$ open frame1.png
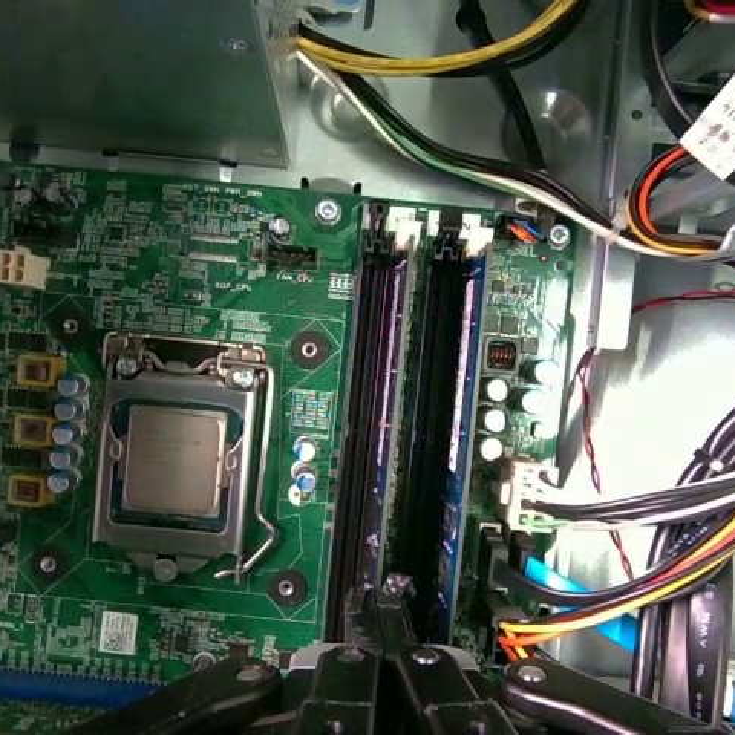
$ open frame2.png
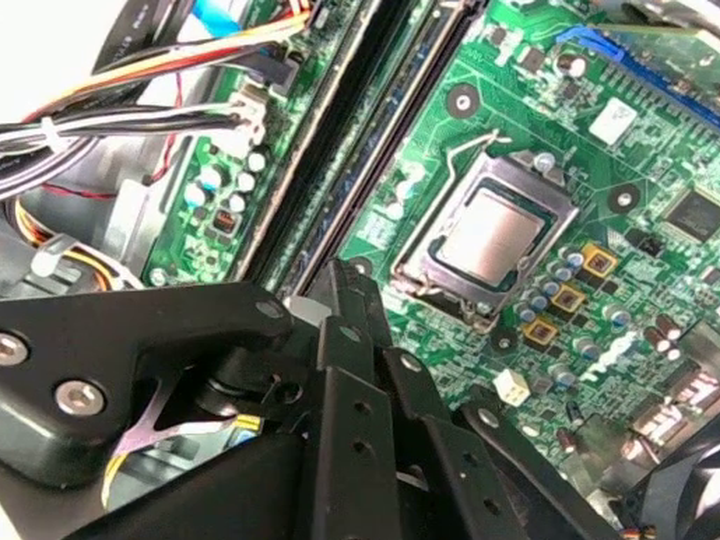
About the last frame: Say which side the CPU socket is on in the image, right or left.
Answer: Right
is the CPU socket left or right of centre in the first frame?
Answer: Left
